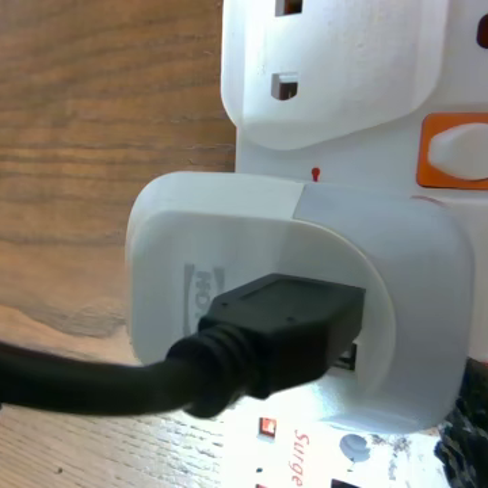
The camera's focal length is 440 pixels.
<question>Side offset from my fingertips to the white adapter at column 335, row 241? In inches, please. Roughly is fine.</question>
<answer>right 1</answer>
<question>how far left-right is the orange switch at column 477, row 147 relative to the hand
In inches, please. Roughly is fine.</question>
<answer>right 2</answer>
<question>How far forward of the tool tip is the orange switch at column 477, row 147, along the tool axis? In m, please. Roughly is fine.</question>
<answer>0.02</answer>
